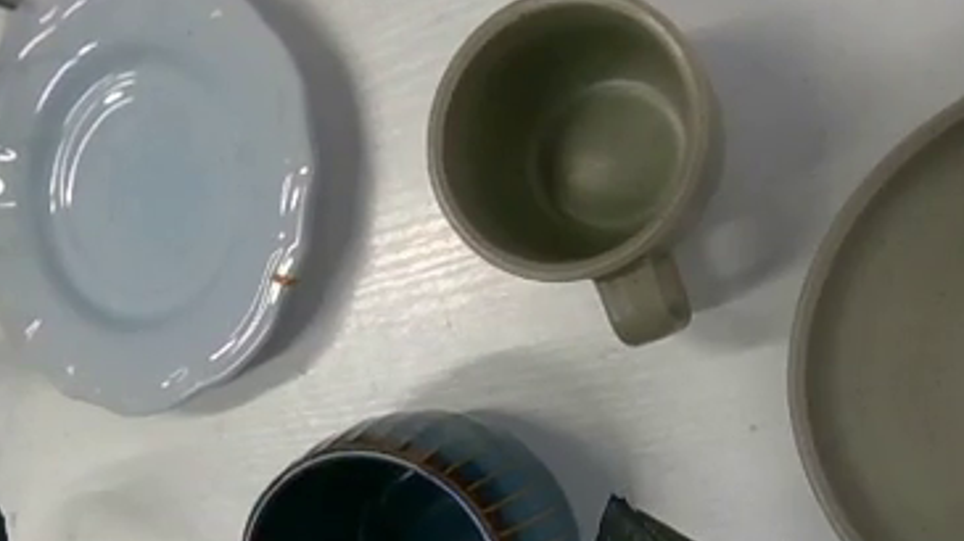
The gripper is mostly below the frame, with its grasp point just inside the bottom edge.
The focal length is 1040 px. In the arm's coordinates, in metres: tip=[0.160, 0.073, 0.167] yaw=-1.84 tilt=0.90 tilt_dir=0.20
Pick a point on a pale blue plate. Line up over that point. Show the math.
Pale blue plate: pixel (138, 183)
Spot straight below the gripper: (613, 413)
Gap right in the picture ≈ -0.162 m
Gap up in the picture ≈ 0.072 m
Picture right, in the arm's axes = (cos(yaw), sin(yaw)) = (cos(-1.84), sin(-1.84)) = (-0.266, -0.964)
Picture up, in the arm's axes = (-sin(yaw), cos(yaw)) = (0.964, -0.266)
Move = gap right × picture right + gap up × picture up = -0.162 × (-0.266, -0.964) + 0.072 × (0.964, -0.266) = (0.113, 0.137) m
Target = tip + move = (0.160, 0.073) + (0.113, 0.137) = (0.273, 0.210) m
Length of the move = √(0.113² + 0.137²) = 0.178 m
Lined up before the move (within 0.02 m)? 0.178 ≥ 0.02, so no
